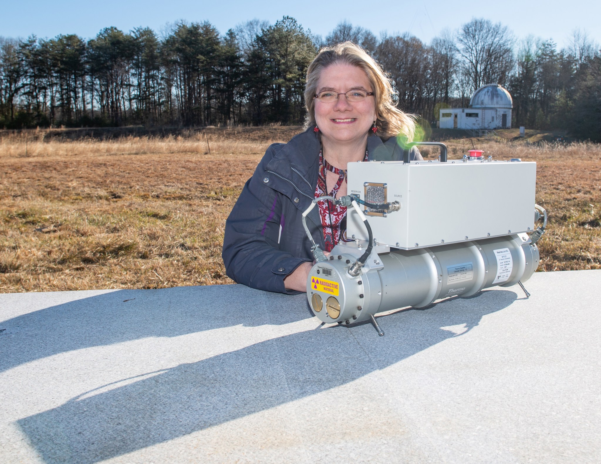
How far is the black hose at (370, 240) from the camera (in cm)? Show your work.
Endpoints: (367, 220), (360, 266)
Physical size: about 15.8 cm
Apparent size = sqrt((367 - 360)^2 + (266 - 220)^2) = 47 px
Focal length: about 510 px
Depth = focal length * physical size / apparent size = 510 * 15.8 / 47 = 171.4 cm
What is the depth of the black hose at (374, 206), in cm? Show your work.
Endpoints: (356, 202), (390, 208)
Physical size: about 12.0 cm
Apparent size = sqrt((390 - 356)^2 + (208 - 202)^2) = 35 px
Depth = focal length * physical size / apparent size = 510 * 12.0 / 35 = 174.9 cm
